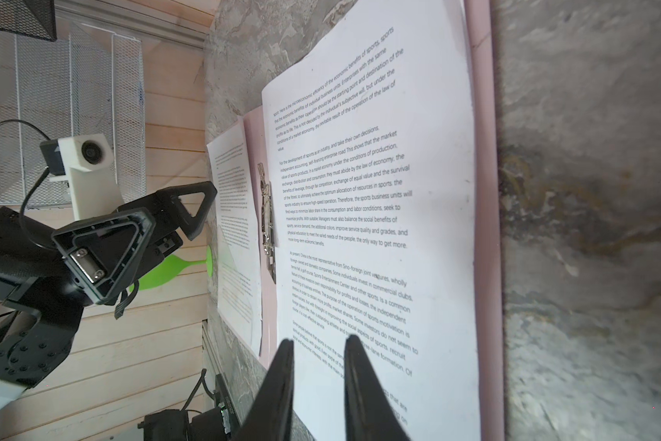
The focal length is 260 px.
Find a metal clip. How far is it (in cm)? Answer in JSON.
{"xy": [267, 217], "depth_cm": 28.8}
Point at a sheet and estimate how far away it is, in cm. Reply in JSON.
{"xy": [239, 283], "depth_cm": 41.6}
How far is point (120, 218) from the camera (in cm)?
20.7
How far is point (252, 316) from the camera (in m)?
0.366
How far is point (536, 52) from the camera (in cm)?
9.7
